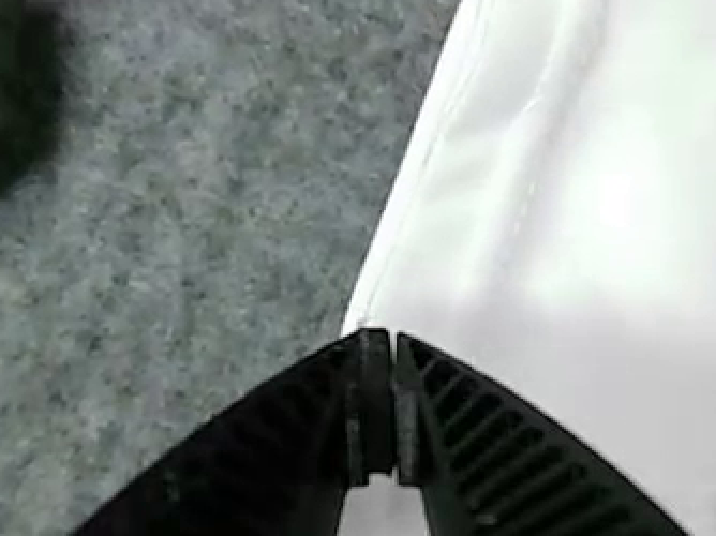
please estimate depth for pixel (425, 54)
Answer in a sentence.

It's roughly 14.7 cm from the lens.

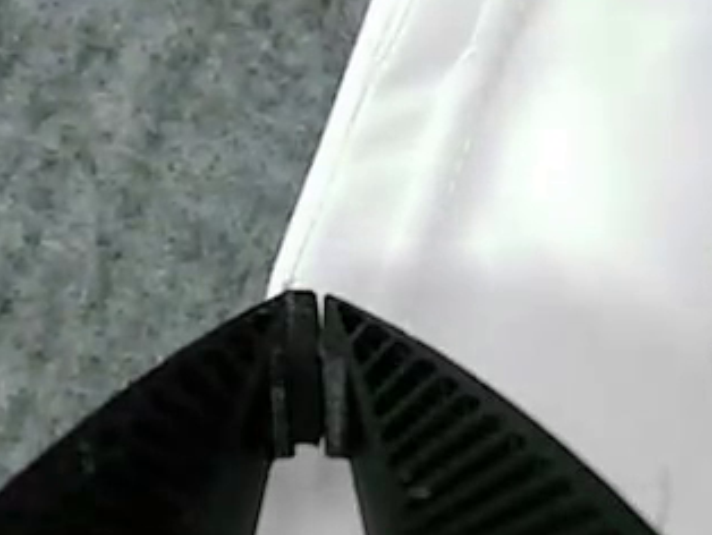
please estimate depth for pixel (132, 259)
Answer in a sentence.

It's roughly 14.5 cm from the lens.

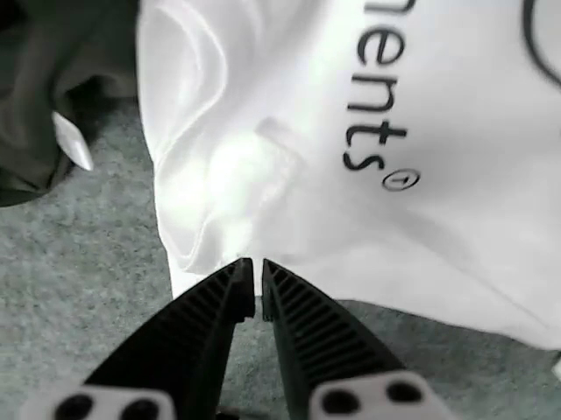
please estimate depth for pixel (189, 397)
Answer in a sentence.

It's roughly 7.7 cm from the lens.

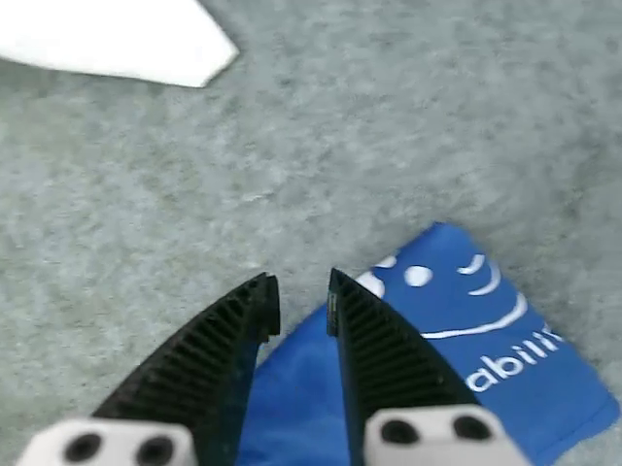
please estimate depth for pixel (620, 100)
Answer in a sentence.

It's roughly 19.0 cm from the lens.

